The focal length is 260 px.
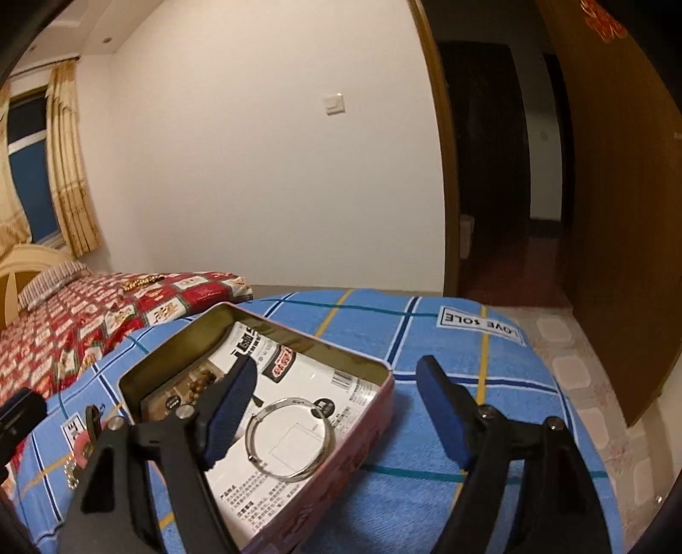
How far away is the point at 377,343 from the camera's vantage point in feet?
0.757

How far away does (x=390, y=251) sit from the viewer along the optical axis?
1240 millimetres

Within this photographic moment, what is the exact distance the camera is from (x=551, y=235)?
2.057 m

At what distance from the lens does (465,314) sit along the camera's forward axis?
24.1 cm

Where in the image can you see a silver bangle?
(291, 439)

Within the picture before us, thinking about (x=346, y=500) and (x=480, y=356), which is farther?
(x=480, y=356)

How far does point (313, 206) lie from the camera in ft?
4.092

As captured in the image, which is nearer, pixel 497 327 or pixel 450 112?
pixel 497 327

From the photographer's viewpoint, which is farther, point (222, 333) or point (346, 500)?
point (222, 333)

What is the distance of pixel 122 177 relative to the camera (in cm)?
159.0

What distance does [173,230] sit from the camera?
1664 millimetres

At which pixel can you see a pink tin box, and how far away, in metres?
[367, 426], 0.132 metres

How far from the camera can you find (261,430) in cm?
17.4

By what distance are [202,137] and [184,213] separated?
55.9 centimetres

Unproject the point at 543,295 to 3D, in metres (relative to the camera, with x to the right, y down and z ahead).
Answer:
(1.299, 0.026, 1.233)

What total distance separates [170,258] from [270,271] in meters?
1.006

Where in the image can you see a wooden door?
(618, 213)

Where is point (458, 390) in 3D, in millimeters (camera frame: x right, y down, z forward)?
(43, 34, 78)

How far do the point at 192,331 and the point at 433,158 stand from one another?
1093 millimetres

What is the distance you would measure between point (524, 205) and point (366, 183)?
2.083 meters
